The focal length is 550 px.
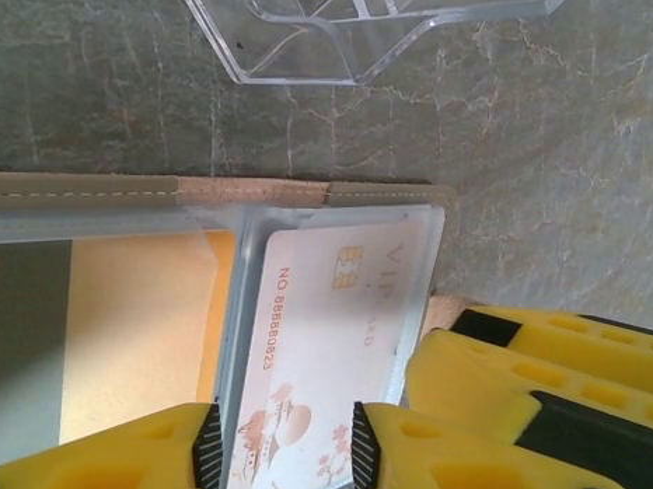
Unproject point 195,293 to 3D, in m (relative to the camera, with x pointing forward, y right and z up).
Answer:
(0.117, -0.028, -0.010)

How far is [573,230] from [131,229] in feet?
0.747

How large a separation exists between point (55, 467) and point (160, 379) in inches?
1.99

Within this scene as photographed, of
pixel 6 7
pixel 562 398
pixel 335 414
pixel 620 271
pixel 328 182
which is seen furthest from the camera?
pixel 620 271

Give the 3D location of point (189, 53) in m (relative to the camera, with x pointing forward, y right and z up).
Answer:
(0.106, -0.027, 0.038)

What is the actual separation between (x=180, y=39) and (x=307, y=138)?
0.136 ft

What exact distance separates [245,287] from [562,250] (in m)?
0.193

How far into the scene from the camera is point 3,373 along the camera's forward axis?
9.3cm

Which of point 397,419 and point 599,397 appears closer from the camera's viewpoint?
point 397,419

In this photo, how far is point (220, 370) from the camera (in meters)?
0.129

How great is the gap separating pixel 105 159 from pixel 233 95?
31mm

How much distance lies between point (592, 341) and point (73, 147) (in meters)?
0.131

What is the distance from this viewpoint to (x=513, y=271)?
240 millimetres

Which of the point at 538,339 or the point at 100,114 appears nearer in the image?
the point at 100,114

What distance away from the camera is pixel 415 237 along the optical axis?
6.53 inches

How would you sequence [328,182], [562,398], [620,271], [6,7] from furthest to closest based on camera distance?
[620,271] > [328,182] > [562,398] > [6,7]

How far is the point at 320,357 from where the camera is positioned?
153 millimetres

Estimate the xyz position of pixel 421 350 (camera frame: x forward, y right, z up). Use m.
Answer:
(0.140, 0.023, -0.026)

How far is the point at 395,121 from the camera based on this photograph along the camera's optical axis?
156 millimetres

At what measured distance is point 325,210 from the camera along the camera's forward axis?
0.137m

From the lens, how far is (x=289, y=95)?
4.97 inches

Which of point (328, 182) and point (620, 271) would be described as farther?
point (620, 271)

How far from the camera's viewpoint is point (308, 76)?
12.8cm
